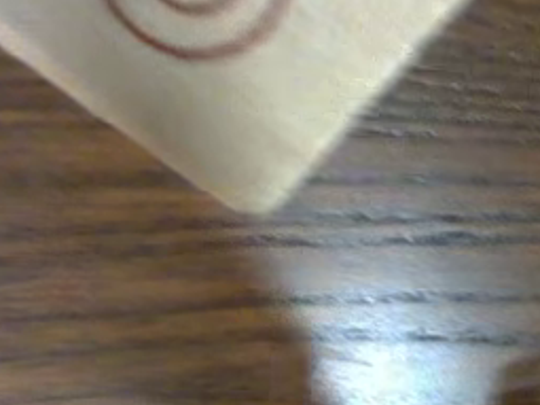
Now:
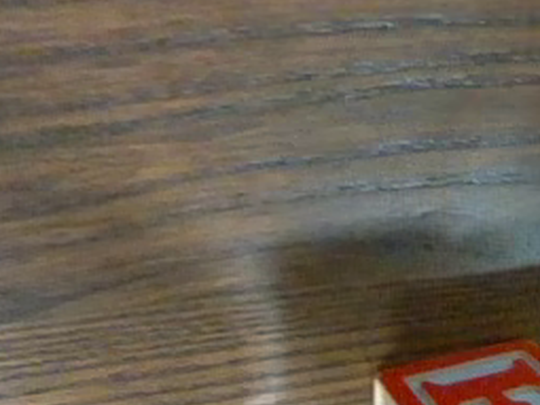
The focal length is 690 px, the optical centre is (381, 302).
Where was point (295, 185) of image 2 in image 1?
[101, 335]
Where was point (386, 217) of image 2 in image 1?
[212, 367]
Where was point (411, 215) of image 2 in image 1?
[243, 366]
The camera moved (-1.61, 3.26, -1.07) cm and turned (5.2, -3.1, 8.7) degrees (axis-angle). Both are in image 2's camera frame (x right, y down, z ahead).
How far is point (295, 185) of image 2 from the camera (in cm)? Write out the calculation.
In image 1: (101, 335)
Lens distortion: small
Without the rotation = (101, 335) rotated by (-5.2, 3.1, -8.7) degrees = (153, 436)
Disparity in y = 436 - 185 = 251 px
Pixels from centre = 436 - 302 = 134 px
Depth = (focal length * move down - pixels from centre * move ahead) / disparity = (690 * 3.26 - 134 * (-1.07)) / 251 = (2249.4 - (-143.38)) / 251 = 2392.78 / 251 = 9.5 cm
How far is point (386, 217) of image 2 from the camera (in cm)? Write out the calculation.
In image 1: (212, 367)
Lens distortion: small
Without the rotation = (212, 367) rotated by (-5.2, 3.1, -8.7) degrees = (265, 452)
Disparity in y = 452 - 217 = 235 px
Pixels from centre = 452 - 302 = 150 px
Depth = (focal length * move down - pixels from centre * move ahead) / disparity = (690 * 3.26 - 150 * (-1.07)) / 235 = (2249.4 - (-160.5)) / 235 = 2409.9 / 235 = 10.3 cm
